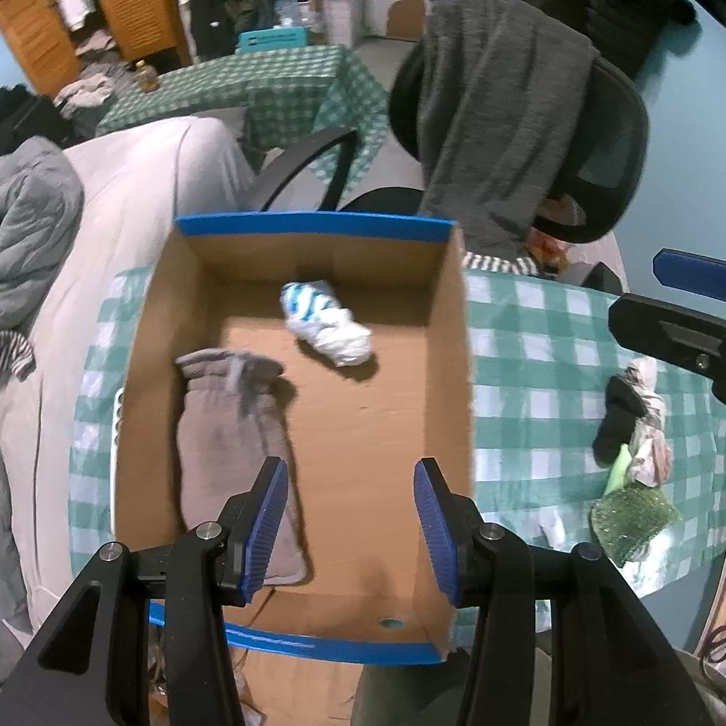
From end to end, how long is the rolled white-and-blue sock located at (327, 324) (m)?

0.091 m

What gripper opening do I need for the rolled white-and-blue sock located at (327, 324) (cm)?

4.4 cm

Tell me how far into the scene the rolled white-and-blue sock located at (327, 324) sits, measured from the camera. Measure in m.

0.275 m

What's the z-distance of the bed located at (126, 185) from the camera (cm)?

68.4 cm

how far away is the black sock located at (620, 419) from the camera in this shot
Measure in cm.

26.4 cm

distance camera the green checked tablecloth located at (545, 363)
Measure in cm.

31.0 cm

